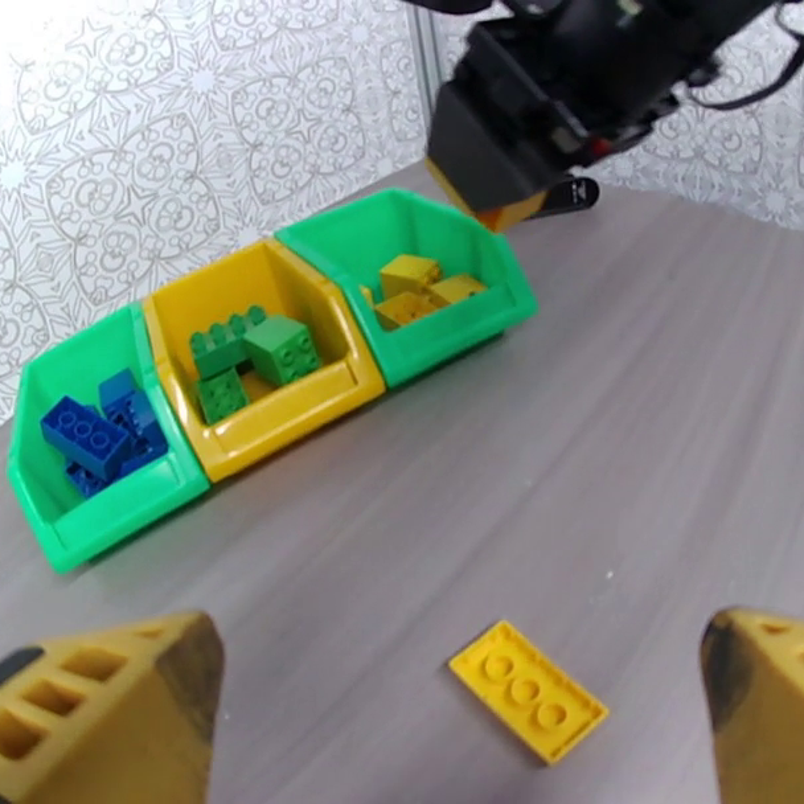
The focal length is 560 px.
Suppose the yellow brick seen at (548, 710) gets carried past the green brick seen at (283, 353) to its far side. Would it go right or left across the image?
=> left
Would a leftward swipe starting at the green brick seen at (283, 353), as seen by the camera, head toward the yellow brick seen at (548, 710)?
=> no
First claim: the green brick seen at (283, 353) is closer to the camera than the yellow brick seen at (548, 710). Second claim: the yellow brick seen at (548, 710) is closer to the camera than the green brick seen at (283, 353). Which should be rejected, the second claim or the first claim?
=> the first claim
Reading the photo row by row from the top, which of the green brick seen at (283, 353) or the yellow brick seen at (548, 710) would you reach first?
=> the green brick
